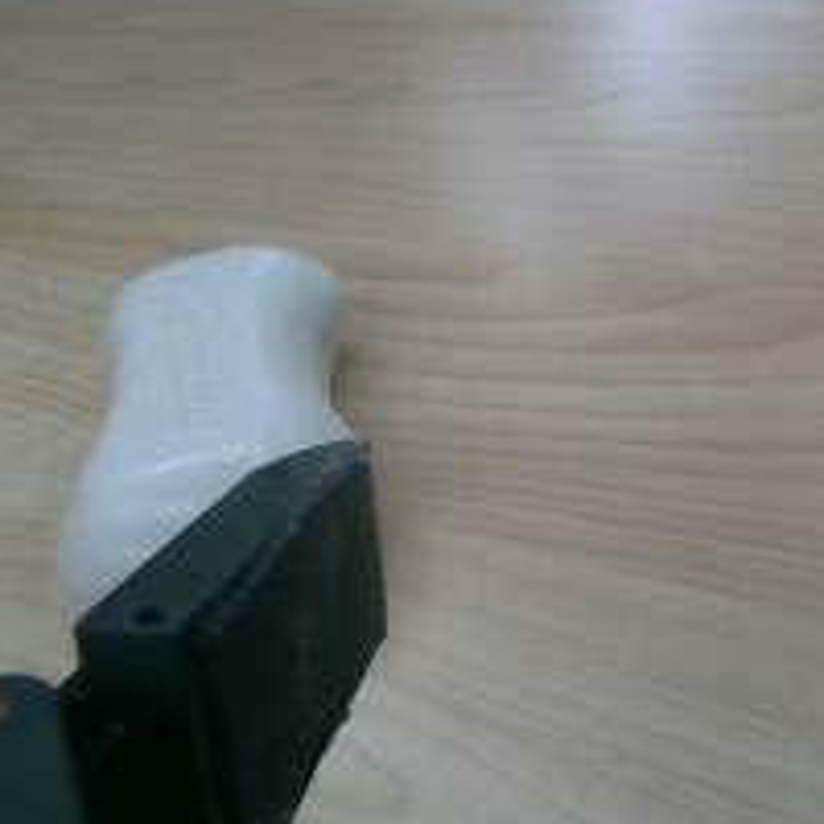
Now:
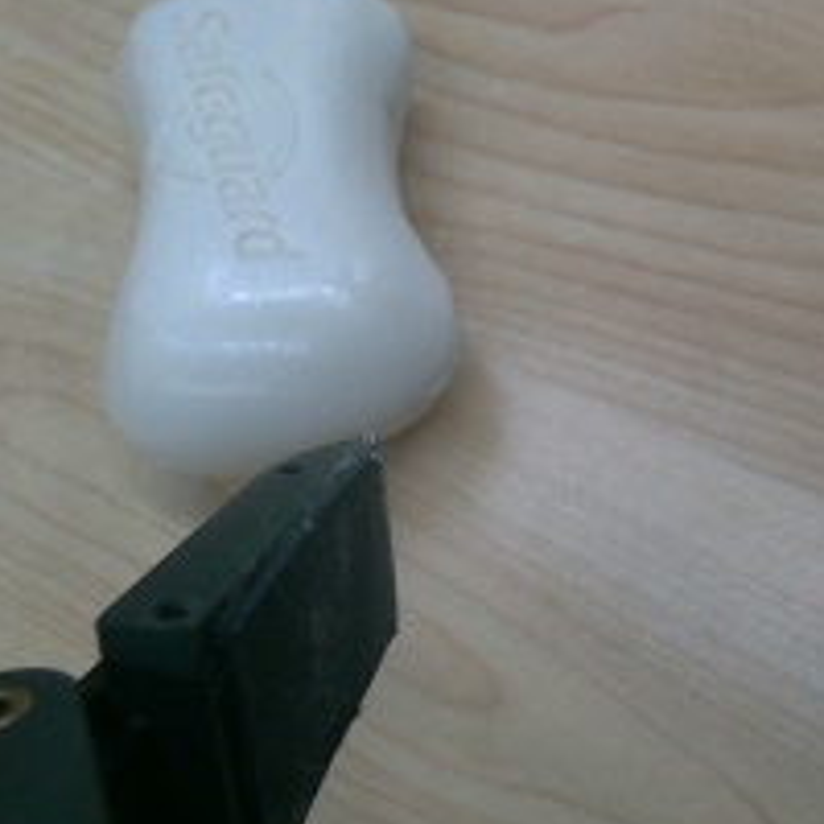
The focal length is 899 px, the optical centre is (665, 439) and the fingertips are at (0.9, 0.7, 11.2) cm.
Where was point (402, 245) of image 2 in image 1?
[325, 416]
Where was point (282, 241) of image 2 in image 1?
[218, 414]
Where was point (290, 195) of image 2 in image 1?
[229, 383]
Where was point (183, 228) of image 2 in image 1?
[138, 416]
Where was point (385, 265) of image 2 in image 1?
[307, 427]
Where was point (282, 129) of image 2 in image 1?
[227, 342]
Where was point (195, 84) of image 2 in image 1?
[161, 322]
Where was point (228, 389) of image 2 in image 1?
[164, 532]
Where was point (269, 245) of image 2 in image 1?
[208, 418]
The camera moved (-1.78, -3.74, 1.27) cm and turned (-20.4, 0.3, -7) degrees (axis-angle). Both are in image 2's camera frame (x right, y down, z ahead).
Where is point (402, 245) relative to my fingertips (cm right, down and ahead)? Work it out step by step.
Match in image 1: (325, 416)
Lens distortion: small
Corrected for the turn = (325, 416) rotated by (20.4, -0.3, 7) degrees = (317, 31)
Parallax in y = 31 - 245 = -214 px
Pixels from centre = 31 - 439 = -408 px
Depth = (focal length · move down - pixels from centre · move ahead) / parallax = (899 · (-3.74) - (-408) · 1.27) / (-214) = (-3362.26 - (-518.16)) / (-214) = -2844.1 / (-214) = 13.3 cm
Right of the camera = (x - centre x) · depth / focal length = (402 - 665) · 13.3 / 899 = -3.9 cm
Down from the camera = (y - centre y) · depth / focal length = (245 - 439) · 13.3 / 899 = -2.9 cm
Offset = (right, down, depth) - fingertips = (-3.9, -2.9, 13.3) - (0.9, 0.7, 11.2) = (-4.8, -3.6, 2.1) cm
Is that point where the fingertips would close? no
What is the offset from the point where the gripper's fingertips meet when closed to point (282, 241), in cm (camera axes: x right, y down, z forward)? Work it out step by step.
Match in image 1: (218, 414)
Lens distortion: small
Corrected for the turn = (218, 414) rotated by (20.4, -0.3, 7) degrees = (199, 14)
Parallax in y = 14 - 241 = -227 px
Pixels from centre = 14 - 439 = -425 px
Depth = (focal length · move down - pixels from centre · move ahead) / parallax = (899 · (-3.74) - (-425) · 1.27) / (-227) = (-3362.26 - (-539.75)) / (-227) = -2822.51 / (-227) = 12.4 cm
Right of the camera = (x - centre x) · depth / focal length = (282 - 665) · 12.4 / 899 = -5.3 cm
Down from the camera = (y - centre y) · depth / focal length = (241 - 439) · 12.4 / 899 = -2.7 cm
Offset = (right, down, depth) - fingertips = (-5.3, -2.7, 12.4) - (0.9, 0.7, 11.2) = (-6.2, -3.4, 1.2) cm
Is that point where the fingertips would close? no
